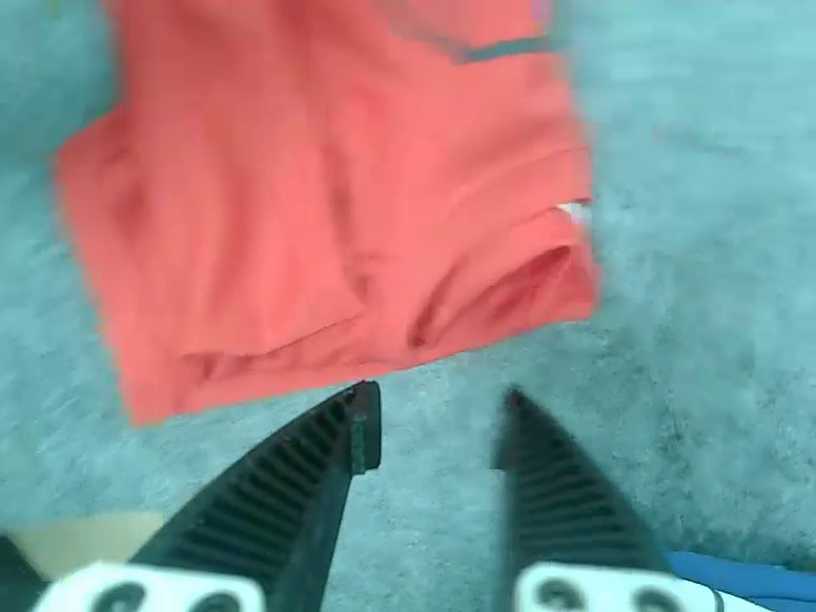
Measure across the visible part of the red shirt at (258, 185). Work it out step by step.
True size ≈ 18.6 cm
Opposite edges: (68, 224), (577, 120)
Apparent size = sqrt((577 - 68)^2 + (224 - 120)^2) = 520 px
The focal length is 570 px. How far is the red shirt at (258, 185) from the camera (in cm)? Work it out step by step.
Depth = focal length * true size / apparent size = 570 * 18.6 / 520 = 20.4 cm
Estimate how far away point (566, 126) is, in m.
0.213
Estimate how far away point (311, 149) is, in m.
0.206
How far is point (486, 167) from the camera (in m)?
0.214
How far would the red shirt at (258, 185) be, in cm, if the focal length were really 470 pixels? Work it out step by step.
Depth = focal length * true size / apparent size = 470 * 18.6 / 520 = 16.8 cm
